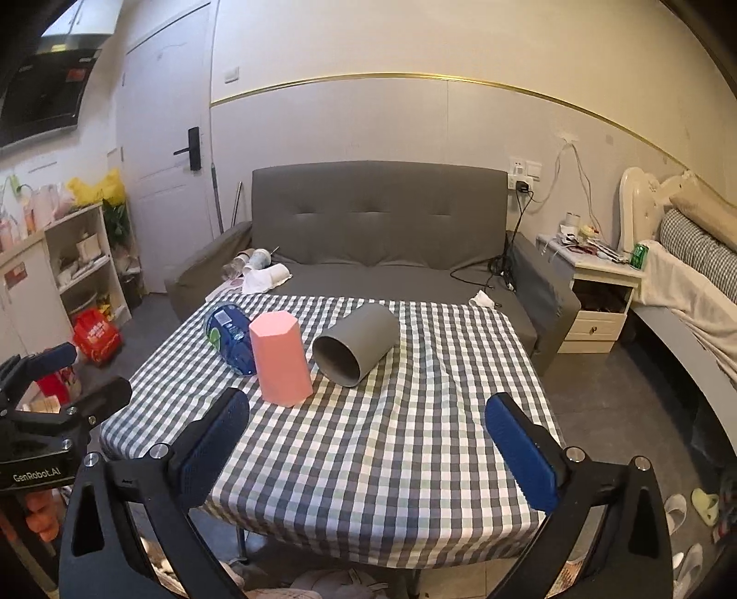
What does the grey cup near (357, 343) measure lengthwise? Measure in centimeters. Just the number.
11.7
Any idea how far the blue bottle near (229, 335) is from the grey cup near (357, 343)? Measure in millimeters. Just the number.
159
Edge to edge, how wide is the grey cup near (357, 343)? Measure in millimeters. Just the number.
68
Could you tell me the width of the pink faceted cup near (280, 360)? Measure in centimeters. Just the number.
5.5
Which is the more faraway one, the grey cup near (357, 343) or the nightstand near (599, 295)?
nightstand
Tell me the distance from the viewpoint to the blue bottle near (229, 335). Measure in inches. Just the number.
12.6
